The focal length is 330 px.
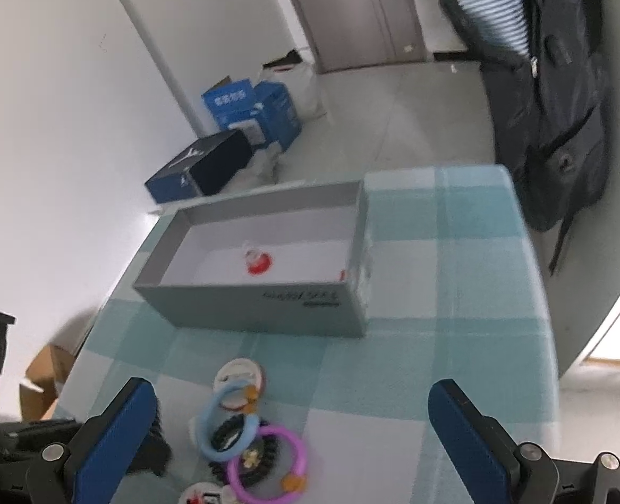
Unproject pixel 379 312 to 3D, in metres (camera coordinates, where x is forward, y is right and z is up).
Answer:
(0.230, 0.050, -0.043)

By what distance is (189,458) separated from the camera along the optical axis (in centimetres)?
18.9

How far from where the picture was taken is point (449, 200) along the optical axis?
28.5 cm

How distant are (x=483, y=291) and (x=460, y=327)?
0.034 m

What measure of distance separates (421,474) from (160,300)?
0.750ft

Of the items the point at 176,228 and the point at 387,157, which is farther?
the point at 387,157

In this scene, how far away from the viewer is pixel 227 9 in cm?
143.2

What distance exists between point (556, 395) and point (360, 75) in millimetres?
2284

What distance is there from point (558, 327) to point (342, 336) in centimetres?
53.3

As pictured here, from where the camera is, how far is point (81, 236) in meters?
0.882

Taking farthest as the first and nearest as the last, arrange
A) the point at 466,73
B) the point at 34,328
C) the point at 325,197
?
the point at 466,73 → the point at 34,328 → the point at 325,197

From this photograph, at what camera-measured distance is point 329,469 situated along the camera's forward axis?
163 mm

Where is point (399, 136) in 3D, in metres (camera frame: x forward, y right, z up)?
(1.264, 0.369, 0.479)

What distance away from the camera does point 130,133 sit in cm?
102.5

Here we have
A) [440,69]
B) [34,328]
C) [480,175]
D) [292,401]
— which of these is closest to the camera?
[292,401]

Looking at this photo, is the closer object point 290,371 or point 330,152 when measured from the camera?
point 290,371

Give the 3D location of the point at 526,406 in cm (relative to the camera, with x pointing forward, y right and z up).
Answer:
(14.7, 13.0, -8.7)

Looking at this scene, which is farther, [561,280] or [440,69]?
[440,69]

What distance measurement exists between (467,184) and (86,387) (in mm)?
437

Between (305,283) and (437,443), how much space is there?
12.2cm

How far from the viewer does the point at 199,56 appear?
4.284ft

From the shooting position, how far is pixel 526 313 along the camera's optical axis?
186mm

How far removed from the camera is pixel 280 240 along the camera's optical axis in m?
0.303
